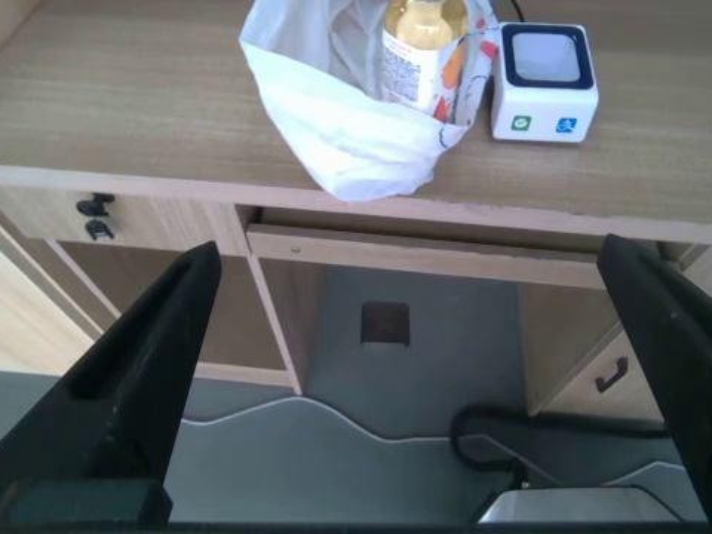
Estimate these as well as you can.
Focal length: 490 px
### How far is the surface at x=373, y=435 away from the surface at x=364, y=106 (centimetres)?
about 78.6 cm

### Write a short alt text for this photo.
A robot gripper's view of a wooden desk holding a white bag with a bottle and a small white device, above a grey floor.

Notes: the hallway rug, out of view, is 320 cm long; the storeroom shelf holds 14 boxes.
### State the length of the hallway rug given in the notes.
320 cm

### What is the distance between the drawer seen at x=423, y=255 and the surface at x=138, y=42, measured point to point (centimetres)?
about 43.1 cm

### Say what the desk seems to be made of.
It seems to be made of light wood or a wood-look laminate.

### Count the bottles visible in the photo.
One bottle.

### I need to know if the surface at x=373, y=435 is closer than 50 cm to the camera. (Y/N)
N

